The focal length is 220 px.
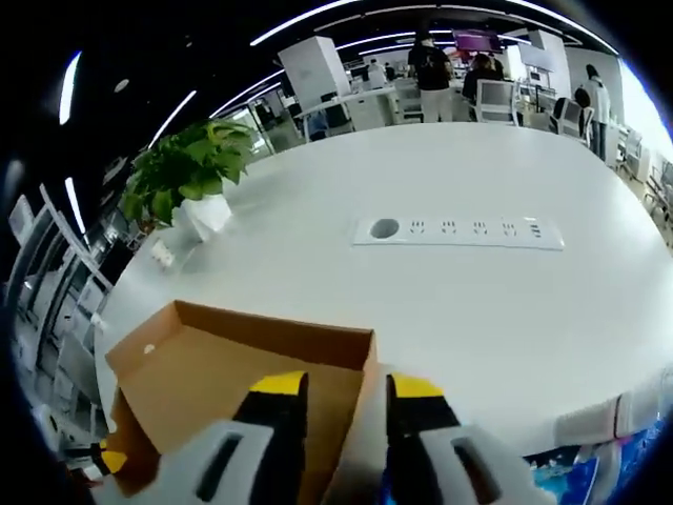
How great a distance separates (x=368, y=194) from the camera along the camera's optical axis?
378 millimetres

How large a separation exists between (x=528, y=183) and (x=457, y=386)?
0.368 m

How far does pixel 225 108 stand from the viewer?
13.532ft

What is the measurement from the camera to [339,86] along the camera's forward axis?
3.583 metres

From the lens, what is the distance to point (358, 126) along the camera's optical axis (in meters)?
2.459

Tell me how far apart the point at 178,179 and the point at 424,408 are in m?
0.534

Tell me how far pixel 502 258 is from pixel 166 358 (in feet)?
1.425

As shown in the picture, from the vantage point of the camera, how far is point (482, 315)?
0.593ft

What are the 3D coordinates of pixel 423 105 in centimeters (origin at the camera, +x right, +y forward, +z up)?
(84.2, 182.9, 181.2)

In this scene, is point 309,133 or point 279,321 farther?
point 309,133

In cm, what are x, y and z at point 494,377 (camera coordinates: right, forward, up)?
(12.5, 14.1, -9.0)

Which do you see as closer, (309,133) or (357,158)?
(357,158)

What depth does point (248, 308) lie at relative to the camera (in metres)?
0.283

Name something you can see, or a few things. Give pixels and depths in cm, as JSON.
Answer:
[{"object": "box", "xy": [242, 368], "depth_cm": 18.0}, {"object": "power strip", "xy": [457, 231], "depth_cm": 25.7}]

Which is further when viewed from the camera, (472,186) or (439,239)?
(472,186)

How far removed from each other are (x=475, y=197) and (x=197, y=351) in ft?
1.469

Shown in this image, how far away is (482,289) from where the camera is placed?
0.197m

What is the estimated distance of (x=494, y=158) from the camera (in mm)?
357
